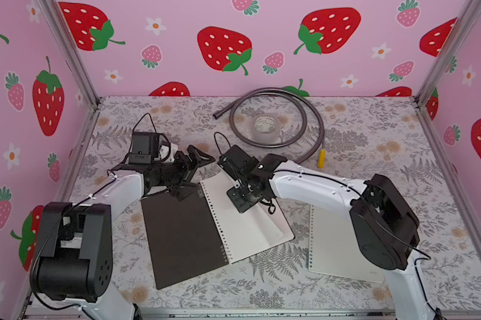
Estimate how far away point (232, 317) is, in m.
0.820
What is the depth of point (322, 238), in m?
0.901
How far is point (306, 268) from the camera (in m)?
0.859
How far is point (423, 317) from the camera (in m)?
0.623
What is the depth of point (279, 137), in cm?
113.1
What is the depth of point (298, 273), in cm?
85.9
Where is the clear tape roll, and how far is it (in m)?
(265, 127), 1.157 m
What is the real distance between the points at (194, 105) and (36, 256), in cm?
81.0
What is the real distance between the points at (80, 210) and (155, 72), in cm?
74.8
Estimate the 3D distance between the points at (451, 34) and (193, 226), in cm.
96.7
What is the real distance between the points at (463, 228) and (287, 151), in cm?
52.4
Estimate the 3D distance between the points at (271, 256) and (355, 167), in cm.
38.9
